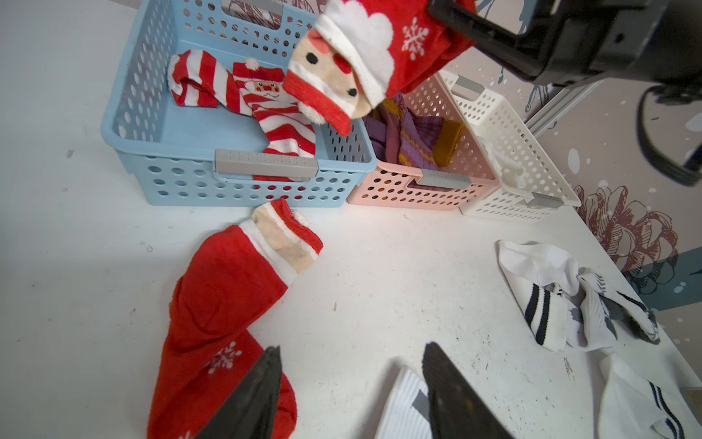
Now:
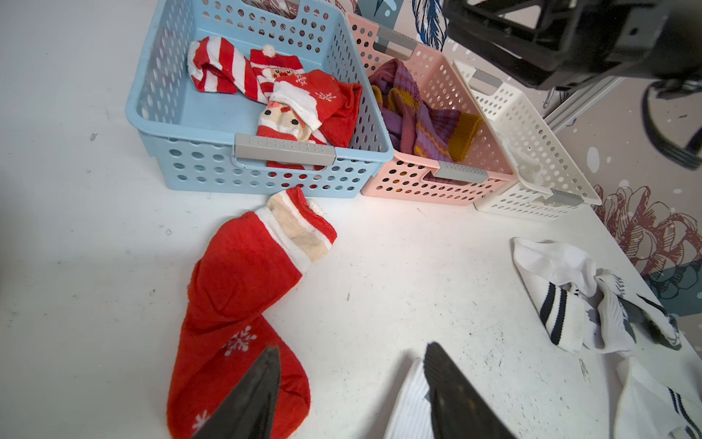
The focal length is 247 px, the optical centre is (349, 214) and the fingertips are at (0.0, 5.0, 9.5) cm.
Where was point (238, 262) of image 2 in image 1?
[222, 278]
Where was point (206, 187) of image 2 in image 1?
[188, 202]
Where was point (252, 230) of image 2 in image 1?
[236, 244]
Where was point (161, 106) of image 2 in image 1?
[140, 121]
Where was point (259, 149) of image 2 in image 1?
[240, 163]
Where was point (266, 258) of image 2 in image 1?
[250, 272]
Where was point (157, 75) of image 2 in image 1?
[136, 90]
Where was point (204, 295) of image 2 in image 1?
[186, 313]
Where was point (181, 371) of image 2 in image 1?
[162, 392]
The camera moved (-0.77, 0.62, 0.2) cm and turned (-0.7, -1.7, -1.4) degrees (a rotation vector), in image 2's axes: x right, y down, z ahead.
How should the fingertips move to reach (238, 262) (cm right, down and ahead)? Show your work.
Same point in image 1: (222, 278)
Lens distortion: small
Corrected for the turn = (222, 278) rotated by (0.7, 1.7, 1.4) degrees = (230, 271)
Shift in y = 271 − 262 = 9 px, too small to triangulate
Depth by eye ≈ 20.6 cm
Right of the camera ≈ -9.2 cm
Down from the camera ≈ 3.8 cm
From the fingertips = (right, down, depth) − fingertips = (-9.2, 3.8, 20.6) − (0.0, 5.0, 9.5) = (-9.2, -1.2, 11.1) cm
Between the fingers? no
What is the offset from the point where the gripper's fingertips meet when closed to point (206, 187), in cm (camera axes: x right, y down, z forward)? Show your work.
Same point in image 1: (188, 202)
Lens distortion: small
Corrected for the turn = (188, 202) rotated by (0.7, 1.7, 1.4) degrees = (198, 195)
Shift in x = 198 − 206 = -8 px, too small to triangulate
Depth by eye ≈ 23.2 cm
Right of the camera ≈ -13.5 cm
Down from the camera ≈ -2.3 cm
From the fingertips = (right, down, depth) − fingertips = (-13.5, -2.3, 23.2) − (0.0, 5.0, 9.5) = (-13.5, -7.3, 13.7) cm
Between the fingers? no
